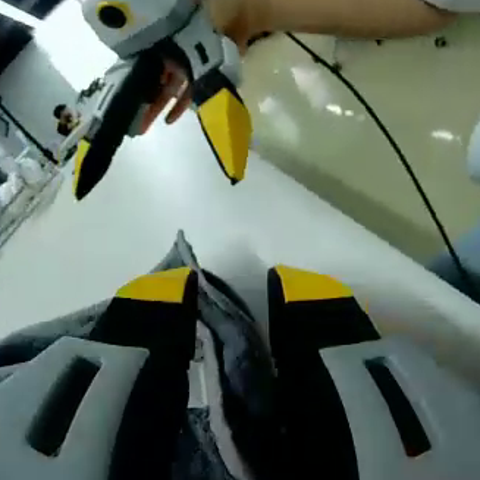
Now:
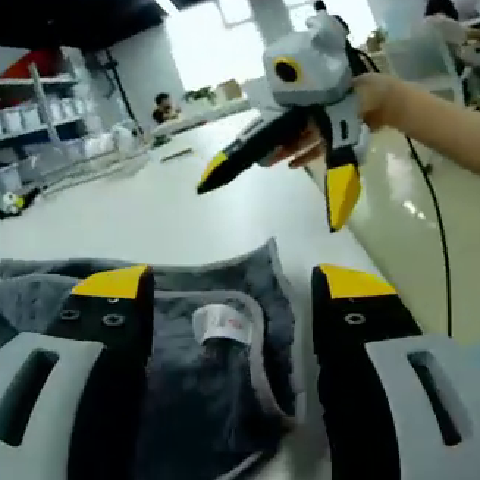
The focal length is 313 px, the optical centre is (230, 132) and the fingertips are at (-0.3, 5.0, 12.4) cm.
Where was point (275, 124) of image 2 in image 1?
[127, 83]
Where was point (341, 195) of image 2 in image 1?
[225, 131]
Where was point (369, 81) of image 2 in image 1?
out of view
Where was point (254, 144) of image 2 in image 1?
[113, 115]
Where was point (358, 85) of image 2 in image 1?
out of view
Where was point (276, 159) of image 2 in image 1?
[148, 121]
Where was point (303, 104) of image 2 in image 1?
[148, 47]
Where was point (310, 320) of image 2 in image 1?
[270, 323]
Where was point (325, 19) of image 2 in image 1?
out of view
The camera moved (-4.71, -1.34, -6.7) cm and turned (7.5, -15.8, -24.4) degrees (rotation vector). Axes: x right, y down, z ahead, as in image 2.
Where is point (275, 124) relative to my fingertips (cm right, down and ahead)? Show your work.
In image 1: (127, 83)
Lens distortion: too large to triangulate
Estimated depth ≈ 31.4 cm
Right of the camera = (x − centre x) × depth ÷ focal length = (275 − 230) × 31.4 ÷ 313 = 4.5 cm
Down from the camera = (y − centre y) × depth ÷ focal length = (124 − 132) × 31.4 ÷ 313 = -0.8 cm
Offset = (right, down, depth) − fingertips = (4.5, -0.8, 31.4) − (-0.3, 5.0, 12.4) = (4.8, -5.8, 19.0) cm
If I closed now, would that point be between the fingertips? no
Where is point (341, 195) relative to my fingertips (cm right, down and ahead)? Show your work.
In image 1: (225, 131)
Lens distortion: too large to triangulate
Estimated depth ≈ 19.9 cm
Right of the camera ≈ 7.5 cm
Down from the camera ≈ 4.3 cm
Offset = (right, down, depth) − fingertips = (7.5, 4.3, 19.9) − (-0.3, 5.0, 12.4) = (7.8, -0.7, 7.5) cm
If I closed now, would that point be between the fingertips? no
